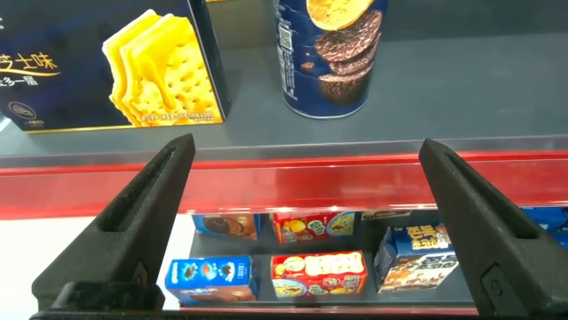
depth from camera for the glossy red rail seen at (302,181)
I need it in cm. 19.8 centimetres
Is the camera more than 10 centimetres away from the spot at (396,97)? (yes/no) yes
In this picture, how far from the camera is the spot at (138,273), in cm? 7.9 centimetres
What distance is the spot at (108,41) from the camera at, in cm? 16.5 centimetres
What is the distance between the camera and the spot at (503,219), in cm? 8.5 centimetres
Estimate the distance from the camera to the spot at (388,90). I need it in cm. 22.3 centimetres
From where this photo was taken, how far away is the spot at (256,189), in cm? 20.2 centimetres
